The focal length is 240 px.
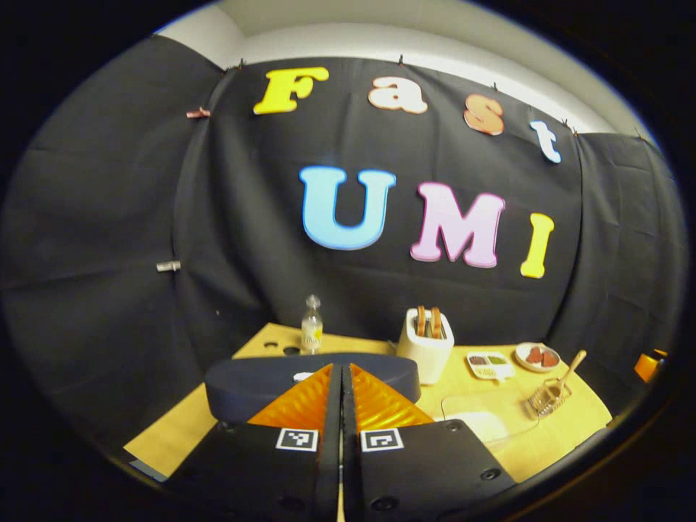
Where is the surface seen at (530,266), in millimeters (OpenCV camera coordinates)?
(726, 19, 713)

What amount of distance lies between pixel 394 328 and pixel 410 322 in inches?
8.65

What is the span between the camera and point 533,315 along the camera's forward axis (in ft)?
2.356

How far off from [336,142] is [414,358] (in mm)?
819

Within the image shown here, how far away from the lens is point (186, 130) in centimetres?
62.9

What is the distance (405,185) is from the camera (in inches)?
29.39

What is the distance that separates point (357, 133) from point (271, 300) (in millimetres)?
759

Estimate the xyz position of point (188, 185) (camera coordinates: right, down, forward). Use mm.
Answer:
(-619, -338, 703)

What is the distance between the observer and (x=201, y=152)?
0.712 m

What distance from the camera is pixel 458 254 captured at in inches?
29.41

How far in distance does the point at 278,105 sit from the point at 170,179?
21.35 inches

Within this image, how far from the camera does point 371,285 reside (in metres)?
0.787

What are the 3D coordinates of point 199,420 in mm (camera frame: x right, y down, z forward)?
(-291, 358, 277)

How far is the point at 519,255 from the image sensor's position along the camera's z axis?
71.7 cm

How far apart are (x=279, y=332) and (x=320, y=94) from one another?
1080 millimetres

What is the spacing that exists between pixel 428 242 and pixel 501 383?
57.9 cm

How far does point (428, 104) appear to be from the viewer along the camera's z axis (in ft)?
2.308

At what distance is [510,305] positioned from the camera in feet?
2.392
